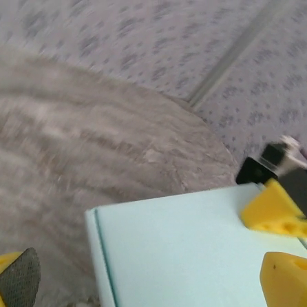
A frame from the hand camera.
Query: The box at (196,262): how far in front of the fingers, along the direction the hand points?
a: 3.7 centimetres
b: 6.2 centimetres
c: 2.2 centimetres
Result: b
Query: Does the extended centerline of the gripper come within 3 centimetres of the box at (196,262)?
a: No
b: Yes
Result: a
